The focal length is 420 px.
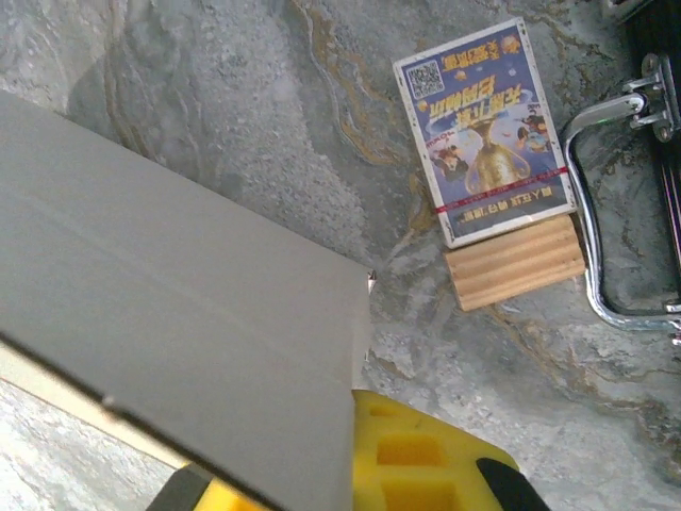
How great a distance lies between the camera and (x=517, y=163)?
0.609 ft

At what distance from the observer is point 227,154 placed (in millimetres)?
218

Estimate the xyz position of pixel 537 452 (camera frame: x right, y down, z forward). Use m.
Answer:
(0.104, 0.104, 0.218)

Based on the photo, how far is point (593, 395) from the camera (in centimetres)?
21.2

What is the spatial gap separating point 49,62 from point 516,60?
0.785 feet

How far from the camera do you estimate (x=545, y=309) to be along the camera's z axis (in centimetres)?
21.0

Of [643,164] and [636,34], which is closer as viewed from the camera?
[636,34]

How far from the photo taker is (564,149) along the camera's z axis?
7.39 inches

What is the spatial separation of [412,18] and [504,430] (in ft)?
0.706

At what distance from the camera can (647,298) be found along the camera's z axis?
0.203 metres

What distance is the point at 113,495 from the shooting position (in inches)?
9.80

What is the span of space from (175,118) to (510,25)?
169 millimetres

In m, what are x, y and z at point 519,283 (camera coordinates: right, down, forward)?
(0.084, 0.013, 0.195)

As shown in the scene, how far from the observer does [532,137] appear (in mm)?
184

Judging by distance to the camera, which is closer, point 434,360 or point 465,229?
point 465,229

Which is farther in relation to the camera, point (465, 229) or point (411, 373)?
point (411, 373)

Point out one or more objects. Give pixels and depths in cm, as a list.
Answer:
- ridged tan block [515, 262]: 19.4 cm
- small purple packet [484, 128]: 18.5 cm
- bent chrome handle [591, 214]: 19.1 cm

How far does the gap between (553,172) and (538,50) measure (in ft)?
0.204
